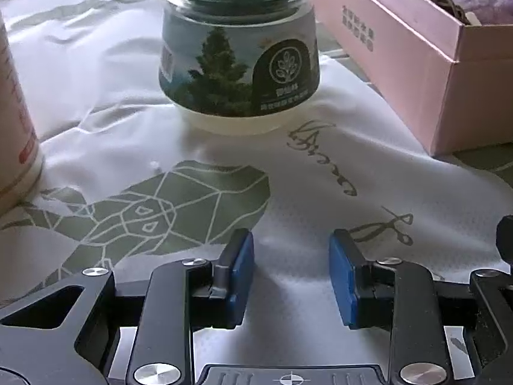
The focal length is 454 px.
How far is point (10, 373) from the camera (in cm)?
5.3
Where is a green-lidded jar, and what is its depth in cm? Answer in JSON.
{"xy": [241, 39], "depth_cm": 19.1}
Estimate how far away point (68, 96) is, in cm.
24.2
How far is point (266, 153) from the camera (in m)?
0.21
